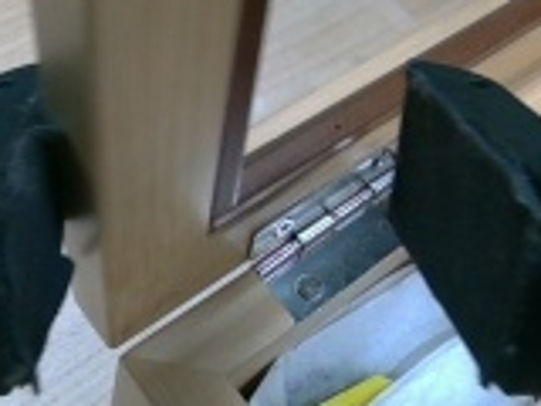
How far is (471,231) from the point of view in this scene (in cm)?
9.0

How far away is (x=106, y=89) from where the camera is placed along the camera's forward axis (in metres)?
0.07

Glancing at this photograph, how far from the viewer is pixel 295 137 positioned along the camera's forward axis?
0.12 metres

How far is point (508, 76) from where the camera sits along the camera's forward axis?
160mm

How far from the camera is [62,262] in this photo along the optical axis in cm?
9.2

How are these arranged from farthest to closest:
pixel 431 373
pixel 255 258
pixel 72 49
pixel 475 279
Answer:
pixel 431 373 > pixel 255 258 > pixel 475 279 > pixel 72 49

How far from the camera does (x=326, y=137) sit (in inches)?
5.06

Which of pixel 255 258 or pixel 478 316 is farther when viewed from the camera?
pixel 255 258

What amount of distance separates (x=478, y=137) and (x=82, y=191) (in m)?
0.05

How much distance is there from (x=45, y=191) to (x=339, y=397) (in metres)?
0.08

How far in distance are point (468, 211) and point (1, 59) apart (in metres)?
0.18

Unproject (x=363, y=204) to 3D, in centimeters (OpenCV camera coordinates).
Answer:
(1.6, 0.0, 13.8)

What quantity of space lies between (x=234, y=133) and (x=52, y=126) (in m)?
0.02

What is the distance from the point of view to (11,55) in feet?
0.74

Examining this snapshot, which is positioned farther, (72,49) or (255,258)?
(255,258)

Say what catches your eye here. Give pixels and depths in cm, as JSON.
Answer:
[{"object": "hinge", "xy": [312, 224], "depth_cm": 13.3}]

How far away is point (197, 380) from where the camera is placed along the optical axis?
0.380 feet

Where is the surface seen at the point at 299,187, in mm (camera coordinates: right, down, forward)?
(5, -3, 129)
